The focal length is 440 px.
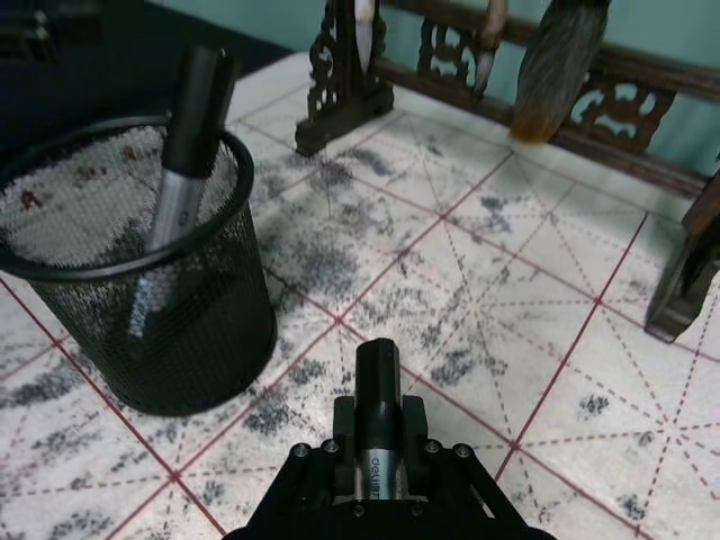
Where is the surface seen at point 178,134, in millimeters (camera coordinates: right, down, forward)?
(-62, -47, 152)

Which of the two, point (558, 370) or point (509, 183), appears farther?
point (509, 183)

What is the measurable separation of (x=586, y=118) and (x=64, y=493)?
0.29 metres

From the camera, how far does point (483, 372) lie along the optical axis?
0.21 m

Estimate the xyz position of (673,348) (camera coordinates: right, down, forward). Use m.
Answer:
(0.156, 0.039, 0.217)

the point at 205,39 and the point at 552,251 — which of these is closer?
the point at 552,251

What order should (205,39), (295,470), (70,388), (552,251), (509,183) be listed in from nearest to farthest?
(295,470)
(70,388)
(552,251)
(509,183)
(205,39)

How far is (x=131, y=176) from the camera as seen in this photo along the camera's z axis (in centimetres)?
19.6

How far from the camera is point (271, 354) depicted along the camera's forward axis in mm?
215

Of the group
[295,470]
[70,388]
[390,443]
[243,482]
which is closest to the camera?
[295,470]

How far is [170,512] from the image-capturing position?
0.17 metres

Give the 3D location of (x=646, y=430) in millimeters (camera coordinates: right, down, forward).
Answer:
(125, 69, 189)

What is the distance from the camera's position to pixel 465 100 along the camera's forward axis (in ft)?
0.88

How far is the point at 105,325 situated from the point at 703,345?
265mm

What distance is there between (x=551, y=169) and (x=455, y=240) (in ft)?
0.36

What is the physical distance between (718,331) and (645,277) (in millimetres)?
42

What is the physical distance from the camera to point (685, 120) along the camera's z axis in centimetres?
29.6

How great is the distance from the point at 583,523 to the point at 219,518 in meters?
0.14

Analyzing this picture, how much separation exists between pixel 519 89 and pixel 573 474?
180 mm

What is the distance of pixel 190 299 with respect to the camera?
14.9 centimetres

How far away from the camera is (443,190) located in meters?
0.30

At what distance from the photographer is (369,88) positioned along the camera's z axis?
335mm
